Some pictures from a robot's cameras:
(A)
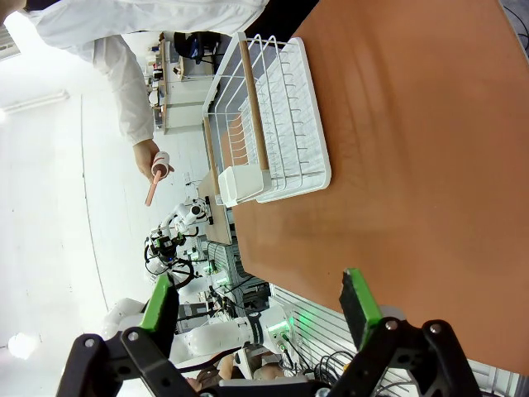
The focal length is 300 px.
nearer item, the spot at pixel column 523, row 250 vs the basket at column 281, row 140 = spot at pixel column 523, row 250
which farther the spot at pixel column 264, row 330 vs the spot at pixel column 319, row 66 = spot at pixel column 264, row 330
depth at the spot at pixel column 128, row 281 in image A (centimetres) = 442.5
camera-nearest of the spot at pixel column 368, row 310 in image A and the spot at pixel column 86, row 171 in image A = spot at pixel column 368, row 310 in image A
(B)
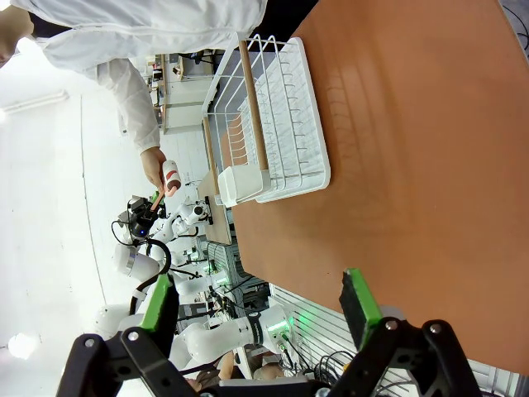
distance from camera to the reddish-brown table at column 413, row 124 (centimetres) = 35.3
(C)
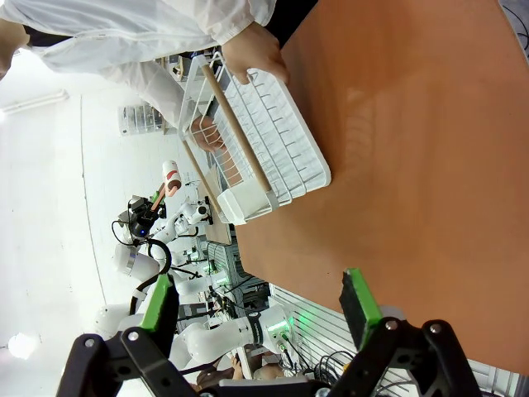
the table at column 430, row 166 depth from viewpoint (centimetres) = 33.9
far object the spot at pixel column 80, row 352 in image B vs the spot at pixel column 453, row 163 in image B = spot at pixel column 453, row 163 in image B
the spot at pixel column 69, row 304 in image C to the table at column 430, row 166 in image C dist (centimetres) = 522.0
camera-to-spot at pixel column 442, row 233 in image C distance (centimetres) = 33.2
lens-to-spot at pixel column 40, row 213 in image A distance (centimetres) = 397.6
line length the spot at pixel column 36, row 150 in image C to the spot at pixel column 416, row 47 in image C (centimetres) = 564.1
